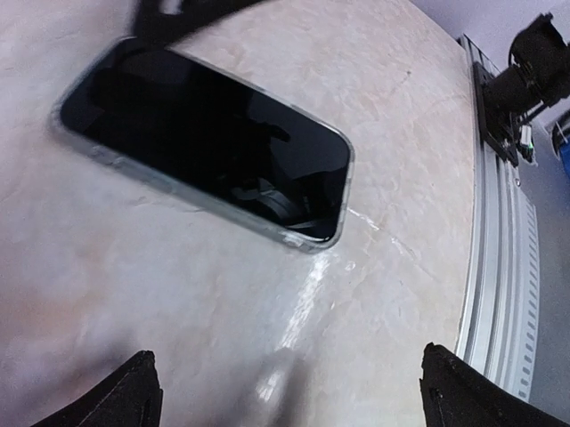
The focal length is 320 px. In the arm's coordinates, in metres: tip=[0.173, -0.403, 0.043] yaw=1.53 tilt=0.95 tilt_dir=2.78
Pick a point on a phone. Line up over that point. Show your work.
Phone: pixel (176, 124)
Going straight down, the gripper lands at: (258, 365)
Offset right in the image ≈ -0.046 m
Offset up in the image ≈ 0.108 m
Image right, in the arm's axes = (cos(yaw), sin(yaw)) = (cos(1.53), sin(1.53)) = (0.041, 0.999)
Image up, in the arm's axes = (-sin(yaw), cos(yaw)) = (-0.999, 0.041)
Move = offset right · image right + offset up · image up = -0.046 · (0.041, 0.999) + 0.108 · (-0.999, 0.041) = (-0.110, -0.042) m
Goal = tip + move = (0.173, -0.403) + (-0.110, -0.042) = (0.063, -0.445) m
Distance to move = √((-0.110)² + (-0.042)²) = 0.118 m
Lined up before moving (within 0.02 m)? 0.118 ≥ 0.02, so no
